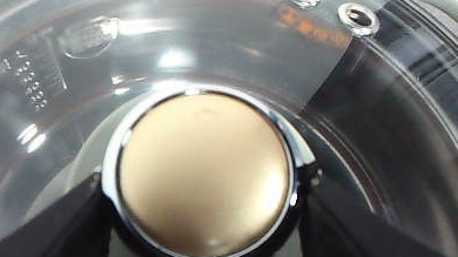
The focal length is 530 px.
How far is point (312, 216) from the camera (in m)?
0.11
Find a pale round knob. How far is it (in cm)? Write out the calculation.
Location: (203, 163)
Edge pixels: (119, 176), (290, 176)
Apparent size = 290 - 119 = 171 px
True size: about 3.5 cm
Depth = focal length * true size / apparent size = 530 * 3.5 / 171 = 10.8 cm
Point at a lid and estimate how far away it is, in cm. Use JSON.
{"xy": [0, 105], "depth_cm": 18.5}
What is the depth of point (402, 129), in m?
0.20
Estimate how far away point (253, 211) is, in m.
0.10
